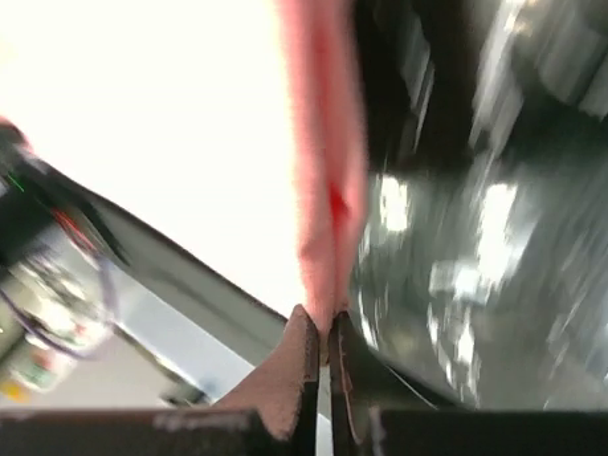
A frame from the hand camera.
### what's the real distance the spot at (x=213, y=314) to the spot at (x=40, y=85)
About 218 mm.

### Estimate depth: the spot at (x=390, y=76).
The camera is 119 mm from the spot at (x=390, y=76).

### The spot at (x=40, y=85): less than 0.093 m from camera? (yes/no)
No.

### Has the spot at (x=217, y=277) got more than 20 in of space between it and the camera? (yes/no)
No.

